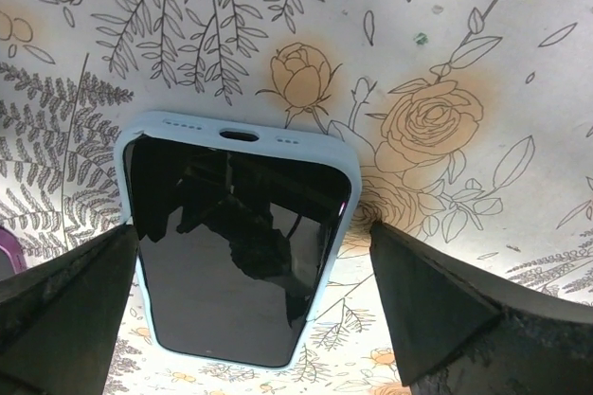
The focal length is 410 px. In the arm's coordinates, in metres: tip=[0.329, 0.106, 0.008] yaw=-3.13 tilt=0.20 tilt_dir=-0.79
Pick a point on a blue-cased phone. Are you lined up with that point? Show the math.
Blue-cased phone: pixel (238, 263)
Going straight down, the gripper lands at: (252, 233)
Error right in the image ≈ -0.004 m
Error up in the image ≈ -0.012 m
Image right, in the arm's axes = (cos(yaw), sin(yaw)) = (cos(-3.13), sin(-3.13)) = (-1.000, -0.012)
Image up, in the arm's axes = (-sin(yaw), cos(yaw)) = (0.012, -1.000)
Move = error right × image right + error up × image up = -0.004 × (-1.000, -0.012) + (-0.012) × (0.012, -1.000) = (0.004, 0.012) m
Target = tip + move = (0.329, 0.106) + (0.004, 0.012) = (0.333, 0.118) m
Length of the move = √(0.004² + 0.012²) = 0.013 m
Lined up (within 0.02 m)? 0.013 < 0.02, so yes
